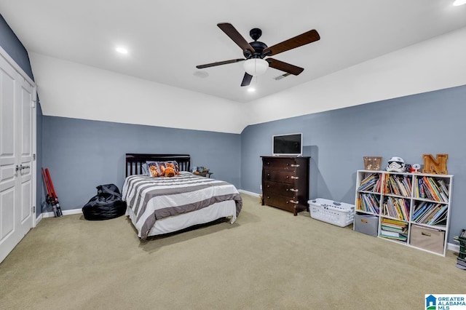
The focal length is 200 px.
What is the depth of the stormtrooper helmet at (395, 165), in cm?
293.9
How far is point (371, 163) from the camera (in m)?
3.316
